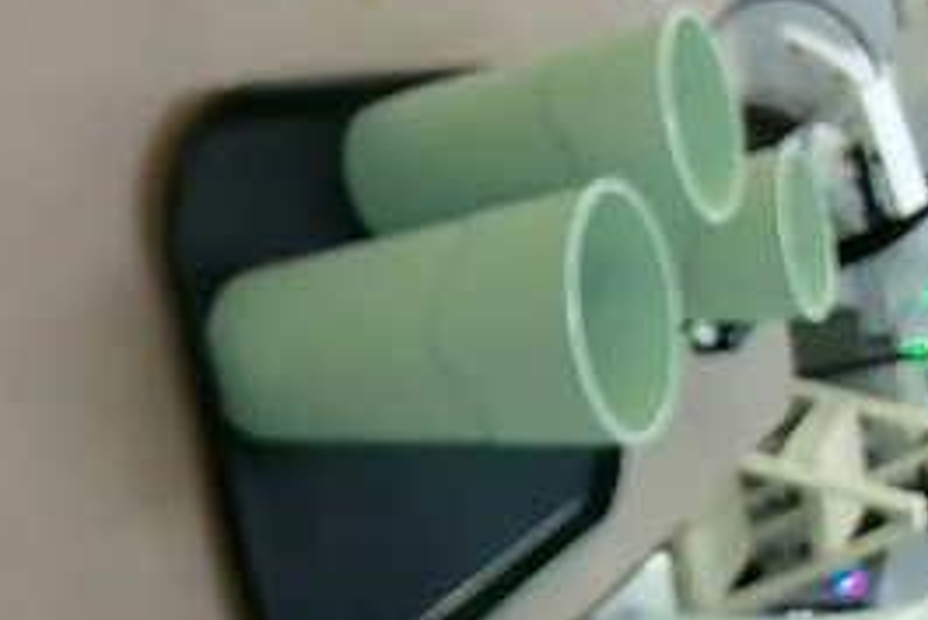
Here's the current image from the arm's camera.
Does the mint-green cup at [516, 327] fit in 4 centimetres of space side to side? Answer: No.
